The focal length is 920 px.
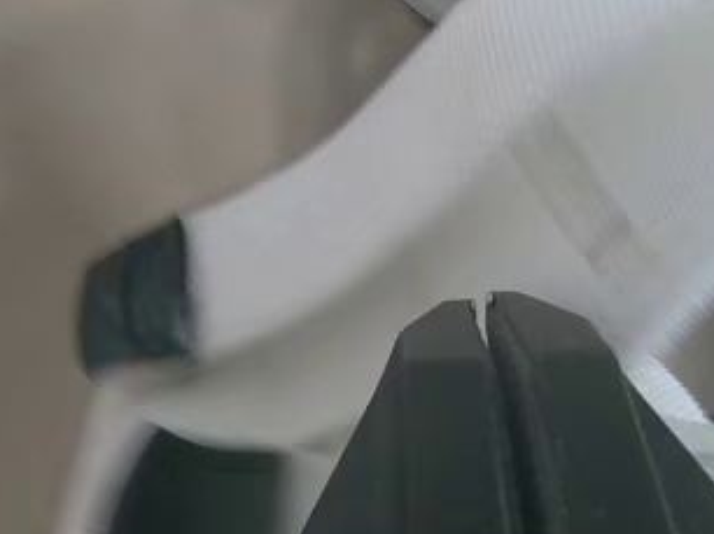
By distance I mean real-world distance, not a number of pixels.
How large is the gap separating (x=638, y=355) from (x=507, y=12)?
0.04m

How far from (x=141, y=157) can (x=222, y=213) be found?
0.07 m

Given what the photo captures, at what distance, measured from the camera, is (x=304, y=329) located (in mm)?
118

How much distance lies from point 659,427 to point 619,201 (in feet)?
0.14

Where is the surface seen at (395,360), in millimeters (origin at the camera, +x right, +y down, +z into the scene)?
(3, 8, 76)

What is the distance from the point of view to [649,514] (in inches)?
2.42

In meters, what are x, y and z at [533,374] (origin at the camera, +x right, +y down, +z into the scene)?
(0.014, 0.009, 0.073)

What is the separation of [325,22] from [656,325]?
17.9cm

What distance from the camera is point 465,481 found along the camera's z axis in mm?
64

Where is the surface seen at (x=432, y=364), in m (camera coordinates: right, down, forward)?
(0.006, 0.008, 0.075)

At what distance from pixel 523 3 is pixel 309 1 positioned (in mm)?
166

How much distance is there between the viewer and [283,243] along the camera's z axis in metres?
0.12

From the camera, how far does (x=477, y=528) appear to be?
0.06 metres

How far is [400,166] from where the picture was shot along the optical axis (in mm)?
114

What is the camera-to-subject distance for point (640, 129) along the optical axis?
0.10 m

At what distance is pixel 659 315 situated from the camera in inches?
4.13

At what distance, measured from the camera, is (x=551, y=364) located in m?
0.07
